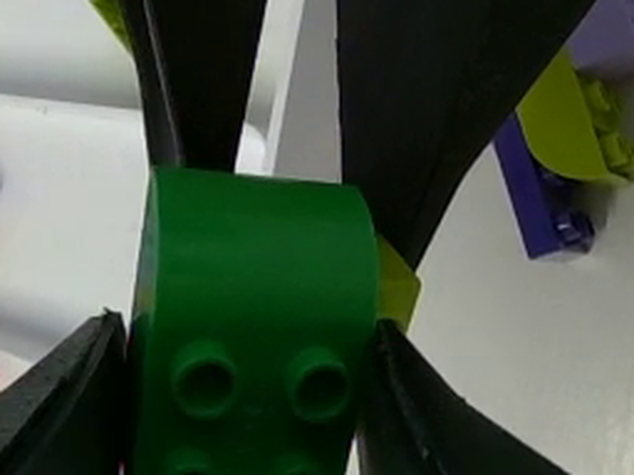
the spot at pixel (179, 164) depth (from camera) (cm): 15.3
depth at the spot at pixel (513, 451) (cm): 9.6
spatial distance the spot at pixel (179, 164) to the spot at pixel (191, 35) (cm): 2.2
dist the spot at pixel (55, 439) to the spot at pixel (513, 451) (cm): 4.5
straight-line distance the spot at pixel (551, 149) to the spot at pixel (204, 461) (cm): 17.8
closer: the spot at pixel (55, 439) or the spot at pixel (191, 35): spot at pixel (55, 439)
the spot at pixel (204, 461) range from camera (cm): 13.1
